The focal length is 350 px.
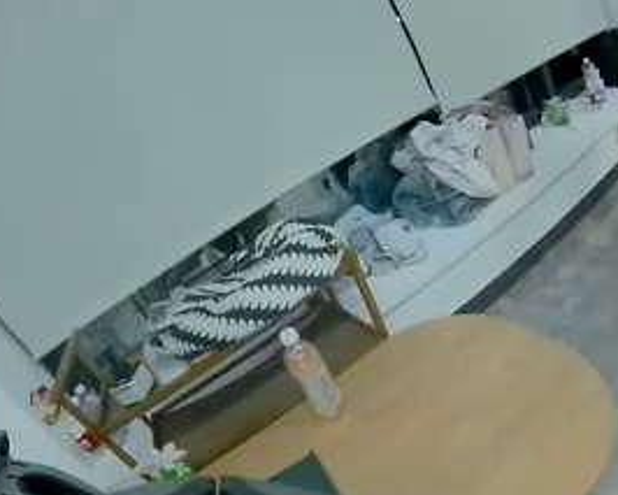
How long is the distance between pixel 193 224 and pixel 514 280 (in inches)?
51.09

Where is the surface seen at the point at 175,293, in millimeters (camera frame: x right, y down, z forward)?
(-328, 111, 824)

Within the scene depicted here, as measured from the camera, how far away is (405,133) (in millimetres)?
1488

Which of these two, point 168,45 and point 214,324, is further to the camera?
point 168,45

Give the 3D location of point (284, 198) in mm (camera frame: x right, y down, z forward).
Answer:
(-96, -200, 1458)

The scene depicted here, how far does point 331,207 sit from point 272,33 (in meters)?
0.722

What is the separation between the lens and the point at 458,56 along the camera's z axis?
1.389m

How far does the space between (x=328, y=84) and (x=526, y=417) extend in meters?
1.088

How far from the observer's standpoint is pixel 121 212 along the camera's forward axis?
38.70 inches

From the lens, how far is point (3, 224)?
2.714ft

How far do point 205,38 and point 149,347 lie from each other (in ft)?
3.024

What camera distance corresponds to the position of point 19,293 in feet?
2.870

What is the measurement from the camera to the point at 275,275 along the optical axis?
66.6 cm

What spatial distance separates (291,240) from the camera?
718mm

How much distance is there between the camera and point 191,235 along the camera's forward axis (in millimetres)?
1085

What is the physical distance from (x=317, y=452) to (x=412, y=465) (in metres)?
0.185

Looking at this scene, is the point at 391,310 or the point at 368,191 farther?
the point at 368,191

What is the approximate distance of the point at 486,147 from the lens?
125.8 cm

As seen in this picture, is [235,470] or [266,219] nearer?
[235,470]

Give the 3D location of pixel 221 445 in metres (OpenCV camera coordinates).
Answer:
(-0.188, 0.457, 0.716)

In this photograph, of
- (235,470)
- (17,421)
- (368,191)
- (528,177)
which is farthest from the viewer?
(368,191)

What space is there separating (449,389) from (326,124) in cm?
90.9

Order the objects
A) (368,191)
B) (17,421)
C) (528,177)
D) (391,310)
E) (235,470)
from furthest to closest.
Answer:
(368,191) > (528,177) > (391,310) > (17,421) > (235,470)
